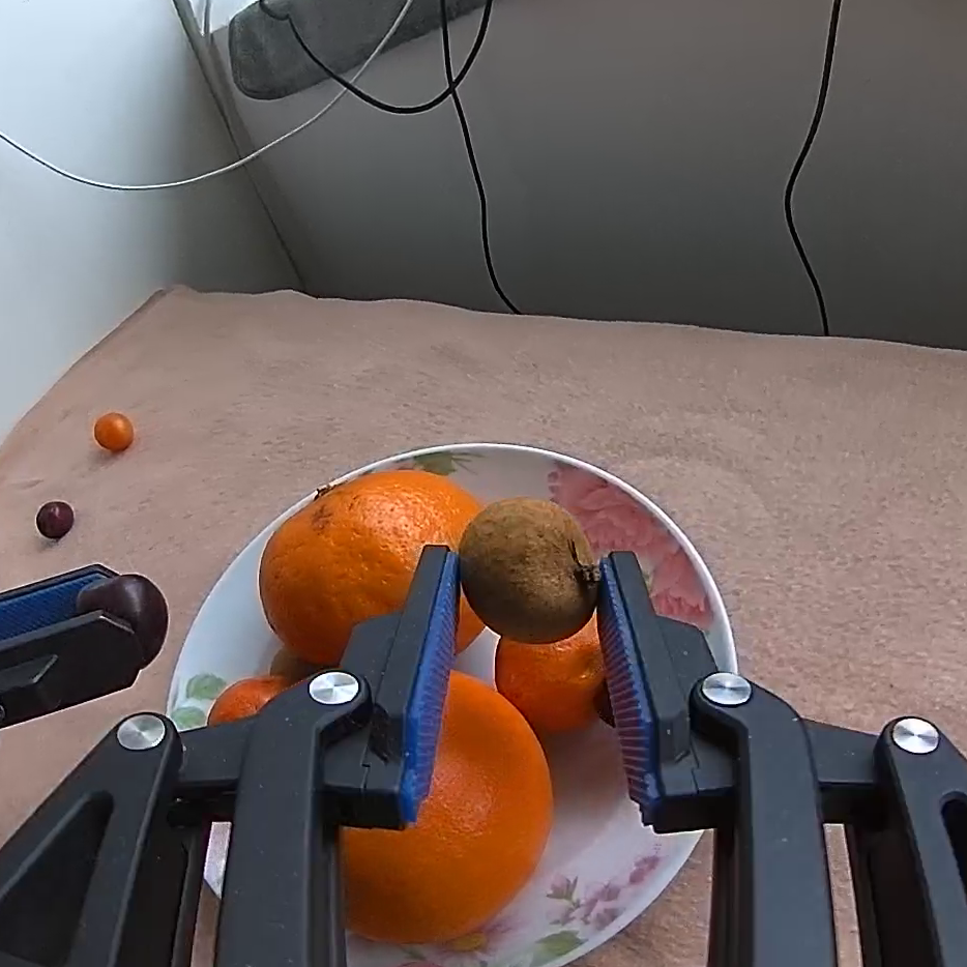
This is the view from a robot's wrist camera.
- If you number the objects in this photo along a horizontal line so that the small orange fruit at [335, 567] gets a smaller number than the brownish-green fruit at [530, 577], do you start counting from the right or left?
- left
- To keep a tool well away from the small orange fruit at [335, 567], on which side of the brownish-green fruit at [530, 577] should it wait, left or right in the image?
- right
